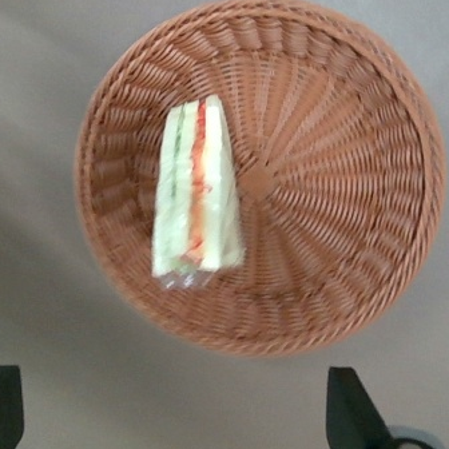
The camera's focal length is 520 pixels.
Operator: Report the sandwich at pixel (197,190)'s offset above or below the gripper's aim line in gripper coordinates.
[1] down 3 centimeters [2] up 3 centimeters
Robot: 2
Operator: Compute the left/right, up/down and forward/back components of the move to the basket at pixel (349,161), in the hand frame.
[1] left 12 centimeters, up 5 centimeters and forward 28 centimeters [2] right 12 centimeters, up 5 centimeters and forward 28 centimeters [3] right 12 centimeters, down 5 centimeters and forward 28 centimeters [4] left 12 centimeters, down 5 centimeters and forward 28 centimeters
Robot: 2
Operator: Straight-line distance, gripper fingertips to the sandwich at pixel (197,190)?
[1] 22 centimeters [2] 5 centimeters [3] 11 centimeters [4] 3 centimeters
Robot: 1
